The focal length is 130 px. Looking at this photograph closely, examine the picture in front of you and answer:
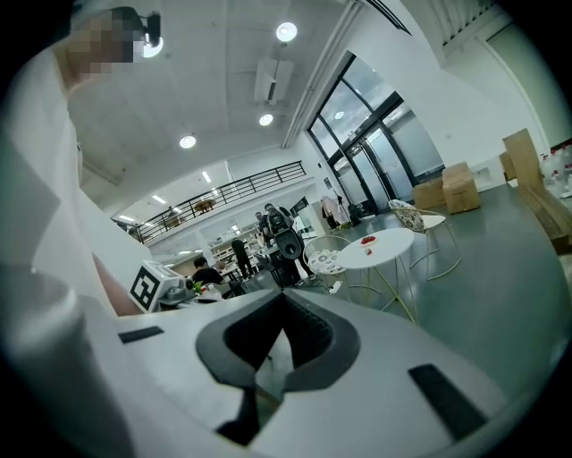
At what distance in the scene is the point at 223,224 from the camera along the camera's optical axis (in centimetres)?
495.2

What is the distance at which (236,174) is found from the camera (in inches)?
211.13

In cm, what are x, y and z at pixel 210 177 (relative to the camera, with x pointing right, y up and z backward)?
(-323.9, 205.9, -521.3)

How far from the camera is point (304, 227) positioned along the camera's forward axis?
6.44 meters

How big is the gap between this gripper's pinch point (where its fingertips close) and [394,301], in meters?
1.38

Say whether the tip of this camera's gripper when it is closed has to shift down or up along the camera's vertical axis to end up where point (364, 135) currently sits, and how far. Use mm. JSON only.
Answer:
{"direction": "up", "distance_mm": 2853}

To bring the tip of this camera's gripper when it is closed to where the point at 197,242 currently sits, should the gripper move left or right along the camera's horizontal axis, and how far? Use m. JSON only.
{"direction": "left", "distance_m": 3.476}

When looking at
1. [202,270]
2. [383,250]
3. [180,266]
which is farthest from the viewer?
[180,266]

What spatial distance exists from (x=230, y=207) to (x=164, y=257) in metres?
3.52

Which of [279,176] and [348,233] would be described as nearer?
[348,233]

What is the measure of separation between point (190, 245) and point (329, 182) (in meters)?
6.10

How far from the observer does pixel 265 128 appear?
205.83 inches

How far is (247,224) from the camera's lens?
521.3cm

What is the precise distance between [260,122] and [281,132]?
1499 millimetres

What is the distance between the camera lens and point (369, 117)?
2898mm

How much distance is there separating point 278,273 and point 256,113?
574.8 cm

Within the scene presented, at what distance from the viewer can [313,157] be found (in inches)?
212.66

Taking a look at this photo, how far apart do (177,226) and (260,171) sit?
160.39 inches

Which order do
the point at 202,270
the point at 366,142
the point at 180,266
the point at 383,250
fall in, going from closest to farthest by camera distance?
the point at 383,250
the point at 202,270
the point at 366,142
the point at 180,266

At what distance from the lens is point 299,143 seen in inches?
223.87

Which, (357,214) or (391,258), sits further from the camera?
(357,214)

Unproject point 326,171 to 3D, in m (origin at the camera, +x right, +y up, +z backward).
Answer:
(1.651, 2.178, -5.110)

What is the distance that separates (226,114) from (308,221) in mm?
5573

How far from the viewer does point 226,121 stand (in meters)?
4.15

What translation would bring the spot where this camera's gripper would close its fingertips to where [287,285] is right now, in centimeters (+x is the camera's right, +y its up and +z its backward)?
(4.0, -113.0, -240.2)

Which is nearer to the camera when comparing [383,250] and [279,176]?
[383,250]

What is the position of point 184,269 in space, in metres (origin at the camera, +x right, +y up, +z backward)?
(-4.098, -1.801, -4.588)
